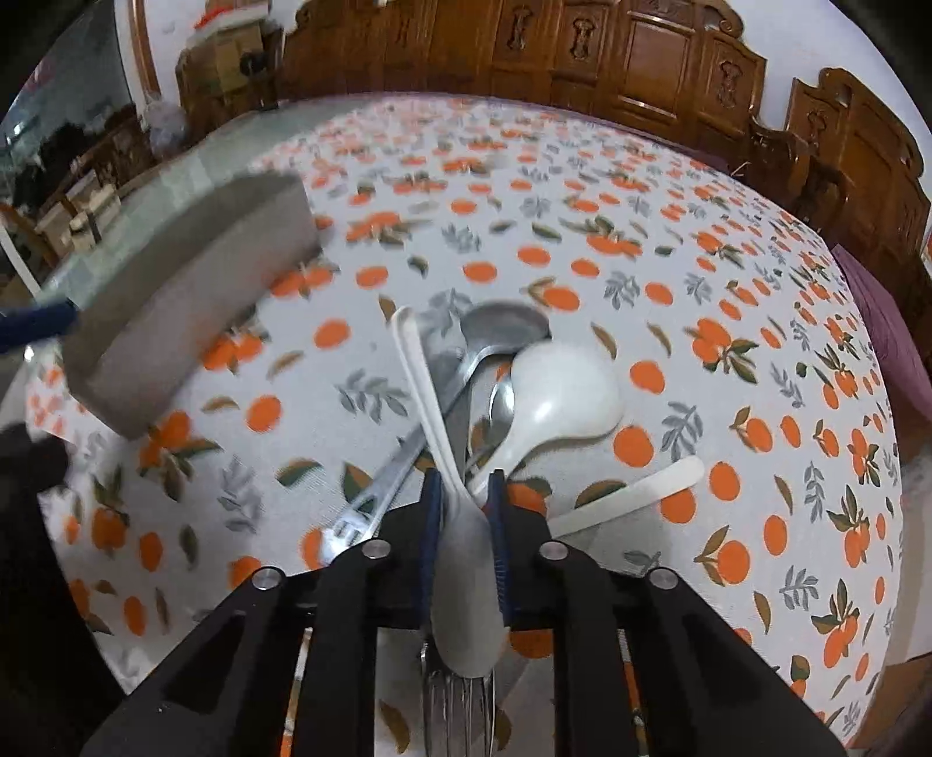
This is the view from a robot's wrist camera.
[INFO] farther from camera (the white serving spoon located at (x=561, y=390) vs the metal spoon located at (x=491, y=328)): the metal spoon
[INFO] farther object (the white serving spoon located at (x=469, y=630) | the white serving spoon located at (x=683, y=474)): the white serving spoon located at (x=683, y=474)
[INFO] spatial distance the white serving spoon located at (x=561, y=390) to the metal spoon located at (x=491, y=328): 5.3 cm
